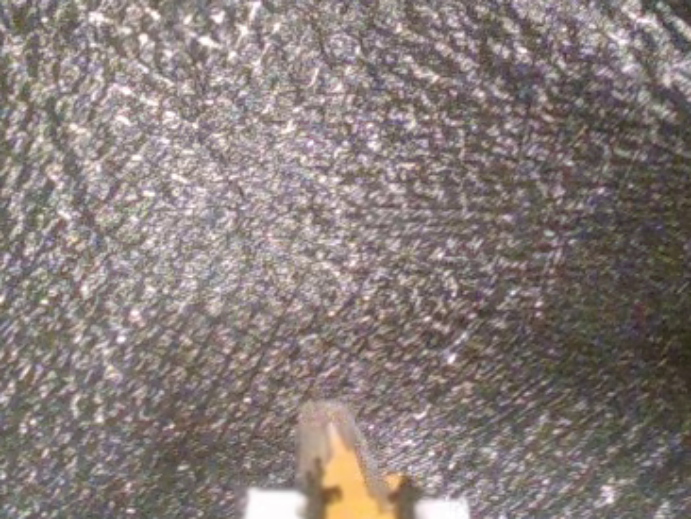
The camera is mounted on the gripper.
**Question:** Depth estimate for the point at [539, 399], please.
**Answer:** 0.364m.

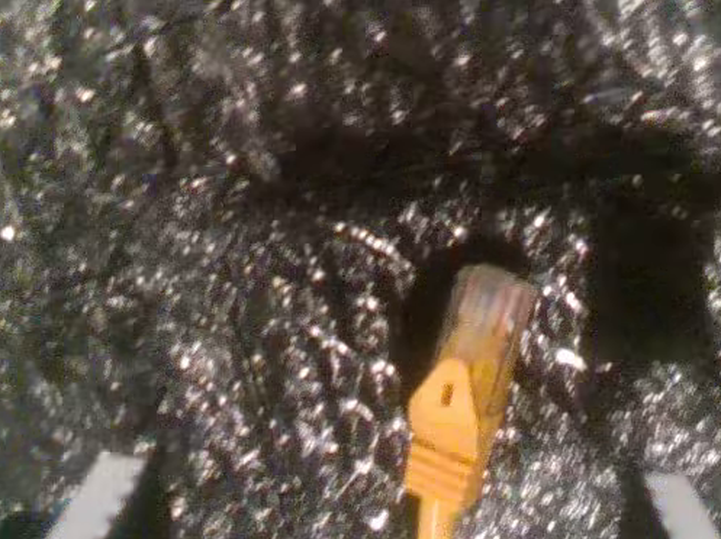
**Question:** Depth estimate for the point at [28, 451], please.
**Answer:** 0.157m.

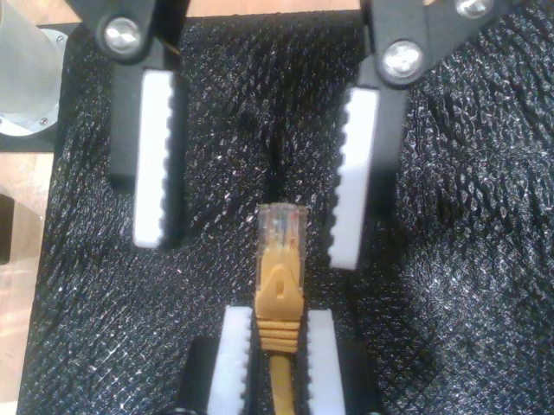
**Question:** Depth estimate for the point at [193, 65], please.
**Answer:** 0.444m.

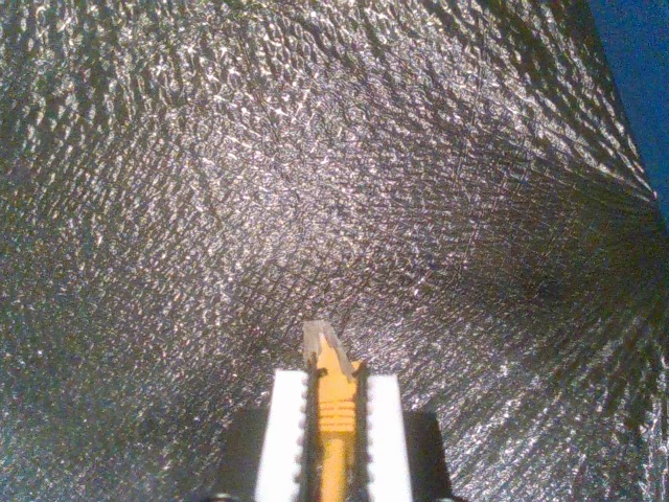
**Question:** Depth estimate for the point at [115, 296], please.
**Answer:** 0.356m.

